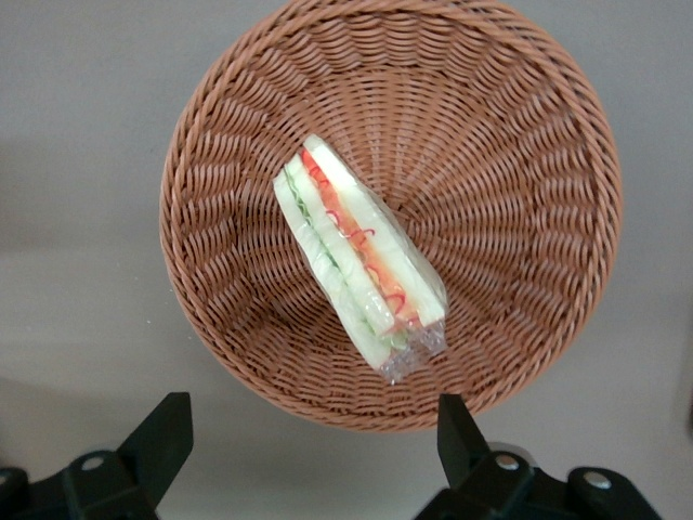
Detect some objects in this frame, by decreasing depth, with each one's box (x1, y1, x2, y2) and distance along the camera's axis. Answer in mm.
brown wicker basket: [160, 0, 622, 431]; 291 mm
wrapped sandwich: [274, 135, 447, 382]; 214 mm

